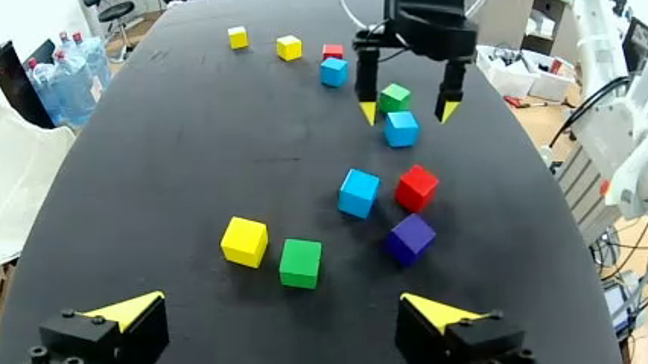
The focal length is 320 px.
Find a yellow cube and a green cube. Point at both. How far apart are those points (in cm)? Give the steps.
Yellow cube: pixel (244, 242), depth ≈ 26.0 cm
Green cube: pixel (301, 255), depth ≈ 25.0 cm
Offset in the image plane ≈ 4.8 cm
Depth offset = 26.0 - 25.0 = 1.0 cm
Distance = √(offset in the image plane² + depth offset²) = √(4.8² + 1.0²) = 4.9 cm
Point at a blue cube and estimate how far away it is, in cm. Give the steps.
Pixel: (359, 191)
Opposite edges: (350, 214), (365, 173)
Apparent size = √((365 - 350)² + (214 - 173)²) = 44 px
True size ≈ 4.2 cm
Distance from the camera = focal length × true size / apparent size = 320 × 4.2 / 44 = 30.5 cm
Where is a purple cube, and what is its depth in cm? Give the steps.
Pixel: (412, 235)
Opposite edges: (392, 256), (425, 223)
Apparent size = √((425 - 392)² + (256 - 223)²) = 47 px
True size ≈ 4.0 cm
Distance from the camera = focal length × true size / apparent size = 320 × 4.0 / 47 = 27.2 cm
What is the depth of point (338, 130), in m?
0.387
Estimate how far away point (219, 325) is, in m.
0.243
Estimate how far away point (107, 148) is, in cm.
39.8
